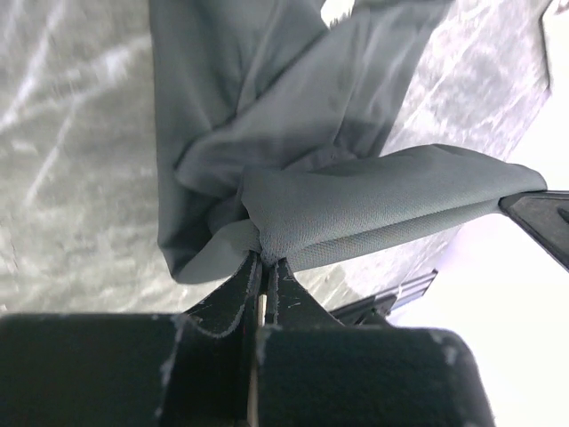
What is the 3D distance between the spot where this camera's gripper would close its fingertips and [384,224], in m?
0.06

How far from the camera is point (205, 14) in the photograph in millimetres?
174

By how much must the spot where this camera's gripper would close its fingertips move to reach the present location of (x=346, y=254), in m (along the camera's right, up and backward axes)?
(0.036, -0.001, -0.020)

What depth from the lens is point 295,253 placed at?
0.14m

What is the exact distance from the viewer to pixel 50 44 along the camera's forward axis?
5.64 inches

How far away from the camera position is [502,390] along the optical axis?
0.70m

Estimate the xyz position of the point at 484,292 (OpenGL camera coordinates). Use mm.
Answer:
(422, -160, -724)

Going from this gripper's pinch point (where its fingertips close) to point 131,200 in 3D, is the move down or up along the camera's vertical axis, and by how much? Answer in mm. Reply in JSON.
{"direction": "up", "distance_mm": 27}

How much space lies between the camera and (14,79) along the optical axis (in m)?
0.14

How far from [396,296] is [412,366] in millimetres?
690

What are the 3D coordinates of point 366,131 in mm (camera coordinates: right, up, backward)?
(73, 74, -303)

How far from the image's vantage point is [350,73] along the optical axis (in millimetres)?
253

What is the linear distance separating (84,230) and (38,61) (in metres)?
0.09

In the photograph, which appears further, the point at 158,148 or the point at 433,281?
the point at 433,281

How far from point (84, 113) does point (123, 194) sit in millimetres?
52

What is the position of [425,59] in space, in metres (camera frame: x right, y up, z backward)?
(0.129, 0.142, -0.313)

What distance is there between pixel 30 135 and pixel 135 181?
0.06 meters

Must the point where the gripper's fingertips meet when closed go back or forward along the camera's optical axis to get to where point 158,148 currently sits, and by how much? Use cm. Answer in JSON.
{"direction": "forward", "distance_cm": 4.9}

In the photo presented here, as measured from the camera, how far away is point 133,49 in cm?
16.3

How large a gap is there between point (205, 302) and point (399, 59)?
271mm

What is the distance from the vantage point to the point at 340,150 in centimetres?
29.0

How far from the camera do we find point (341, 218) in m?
0.15

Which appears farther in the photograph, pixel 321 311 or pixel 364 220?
pixel 364 220

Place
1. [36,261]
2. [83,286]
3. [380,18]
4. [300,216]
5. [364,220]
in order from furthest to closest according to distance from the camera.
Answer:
[380,18]
[83,286]
[36,261]
[364,220]
[300,216]

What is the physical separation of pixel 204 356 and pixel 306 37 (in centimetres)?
22.0

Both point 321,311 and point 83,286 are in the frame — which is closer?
point 321,311

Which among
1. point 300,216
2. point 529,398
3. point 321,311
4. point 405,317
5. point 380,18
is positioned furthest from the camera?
point 405,317
